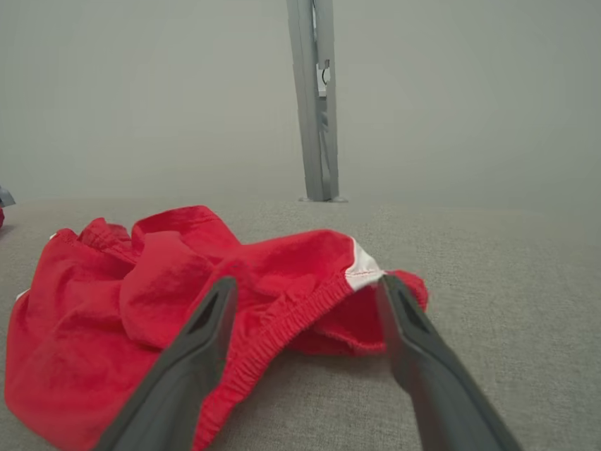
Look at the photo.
Please tell me the depth of pixel 367,374 as seen from the camera. [inches] Number only.
8.2
Please tell me the depth of pixel 484,363 as seen from the camera. [inches] Number only.
8.2
Please tell me the depth of pixel 441,298 as seen from the camera. [inches] Number only.
10.3
